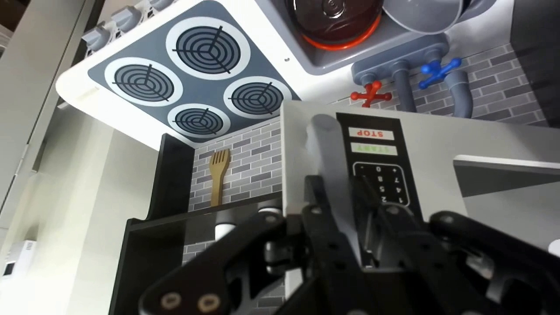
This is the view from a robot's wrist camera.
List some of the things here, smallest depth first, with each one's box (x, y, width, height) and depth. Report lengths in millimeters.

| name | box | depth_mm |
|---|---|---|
| blue faucet handle | [419, 58, 43, 32] | 411 |
| gray faucet | [352, 35, 121, 83] | 427 |
| gray sink | [256, 0, 240, 75] | 431 |
| red faucet handle | [350, 80, 42, 28] | 459 |
| toy stove | [87, 0, 213, 147] | 501 |
| black shelf | [109, 134, 173, 181] | 550 |
| wooden fork | [209, 149, 21, 57] | 646 |
| white device | [0, 240, 36, 42] | 858 |

